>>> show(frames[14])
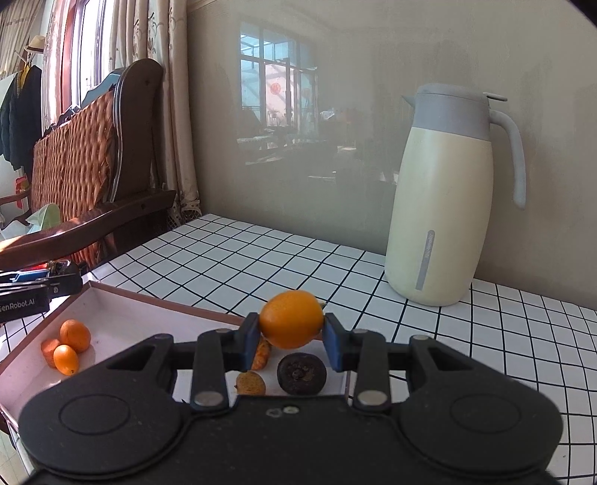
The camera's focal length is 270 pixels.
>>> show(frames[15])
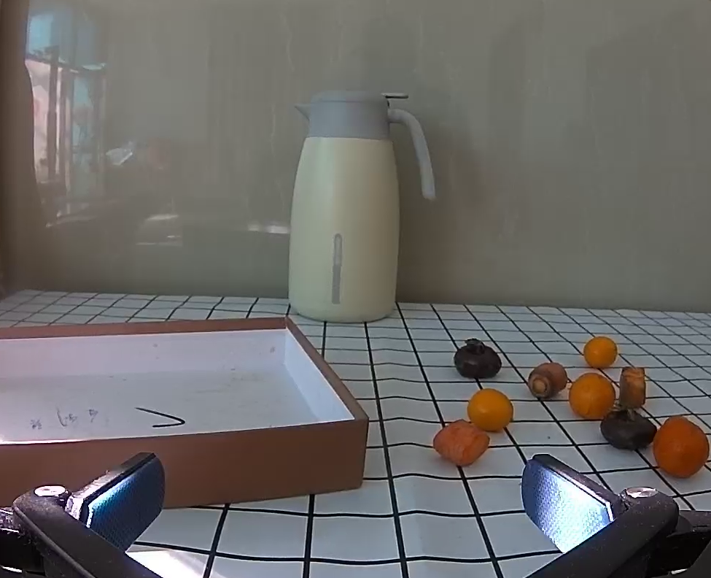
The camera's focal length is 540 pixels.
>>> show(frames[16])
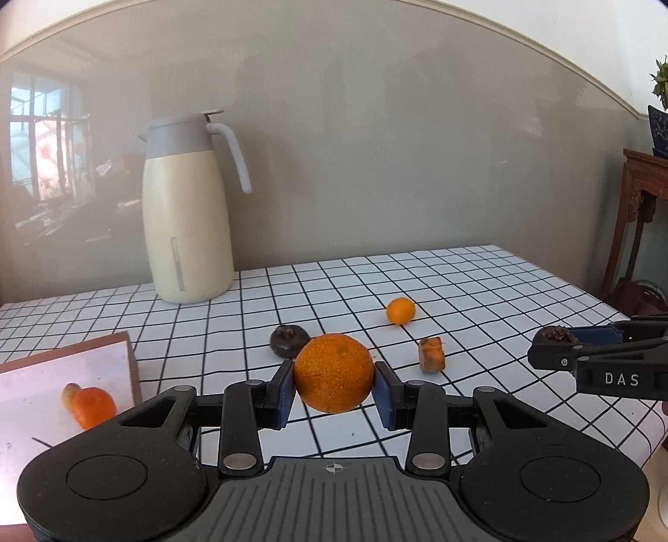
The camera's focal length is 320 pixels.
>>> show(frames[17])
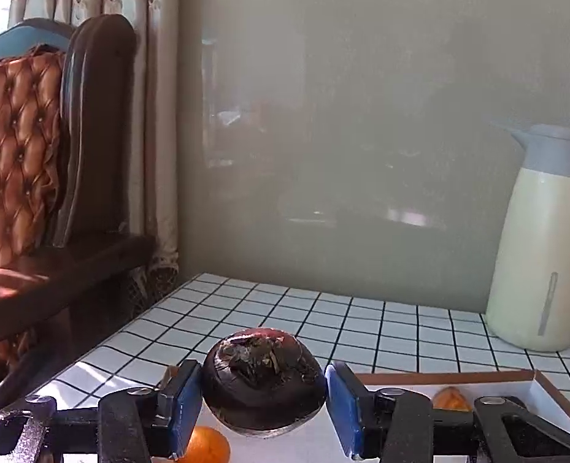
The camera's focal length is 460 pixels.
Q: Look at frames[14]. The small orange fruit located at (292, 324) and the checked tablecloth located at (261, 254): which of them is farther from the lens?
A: The checked tablecloth
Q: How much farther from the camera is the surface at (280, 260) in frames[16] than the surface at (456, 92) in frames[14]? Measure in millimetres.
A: 375 mm
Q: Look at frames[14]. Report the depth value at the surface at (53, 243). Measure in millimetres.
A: Approx. 367 mm
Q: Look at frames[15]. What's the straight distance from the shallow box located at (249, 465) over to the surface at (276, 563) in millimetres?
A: Approx. 61 mm
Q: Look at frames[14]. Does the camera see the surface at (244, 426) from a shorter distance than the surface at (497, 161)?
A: Yes
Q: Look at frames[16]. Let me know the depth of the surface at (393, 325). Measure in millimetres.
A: Approx. 390 mm
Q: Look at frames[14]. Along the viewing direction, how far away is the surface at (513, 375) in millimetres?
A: Approx. 207 mm
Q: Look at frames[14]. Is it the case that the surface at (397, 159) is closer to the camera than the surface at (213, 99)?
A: Yes
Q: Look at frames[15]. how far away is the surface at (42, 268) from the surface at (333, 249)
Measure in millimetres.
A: Approx. 484 mm
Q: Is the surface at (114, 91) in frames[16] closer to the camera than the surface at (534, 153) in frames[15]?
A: Yes
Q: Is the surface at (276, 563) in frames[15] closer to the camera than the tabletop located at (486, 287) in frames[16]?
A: Yes
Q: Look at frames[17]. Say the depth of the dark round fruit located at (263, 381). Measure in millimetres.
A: Approx. 134 mm
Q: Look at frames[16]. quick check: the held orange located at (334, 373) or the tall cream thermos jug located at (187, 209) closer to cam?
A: The held orange
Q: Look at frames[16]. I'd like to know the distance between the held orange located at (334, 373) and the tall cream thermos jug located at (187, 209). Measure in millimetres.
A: Approx. 356 mm
